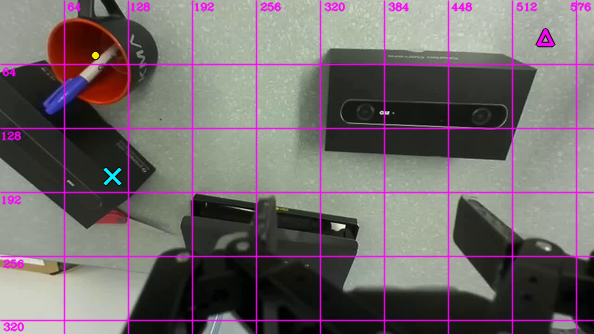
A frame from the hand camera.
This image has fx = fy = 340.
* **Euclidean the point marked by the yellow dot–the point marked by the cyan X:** 0.148 metres
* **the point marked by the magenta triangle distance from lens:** 0.381 metres
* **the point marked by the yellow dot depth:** 0.409 metres
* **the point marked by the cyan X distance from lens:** 0.439 metres
